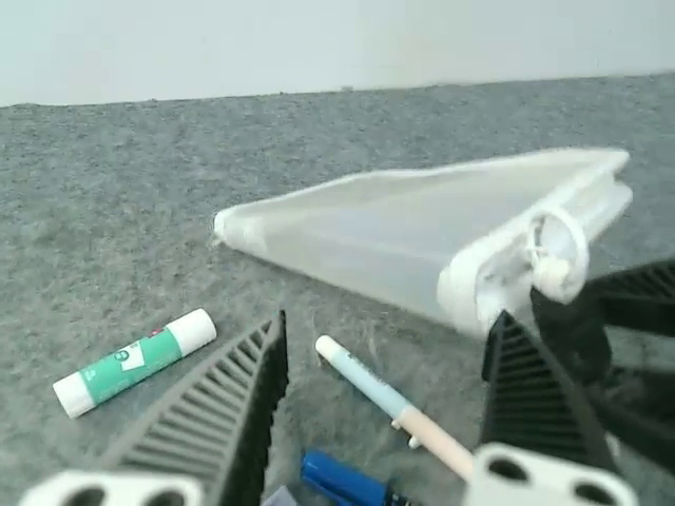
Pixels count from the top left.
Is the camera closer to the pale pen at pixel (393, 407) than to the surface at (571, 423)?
no
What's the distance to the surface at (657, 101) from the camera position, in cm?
approx. 51.9 cm
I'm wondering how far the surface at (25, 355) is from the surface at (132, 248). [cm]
approx. 9.1 cm
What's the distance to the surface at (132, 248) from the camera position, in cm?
approx. 32.5 cm
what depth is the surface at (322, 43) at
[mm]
approx. 465 mm
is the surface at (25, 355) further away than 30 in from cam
no
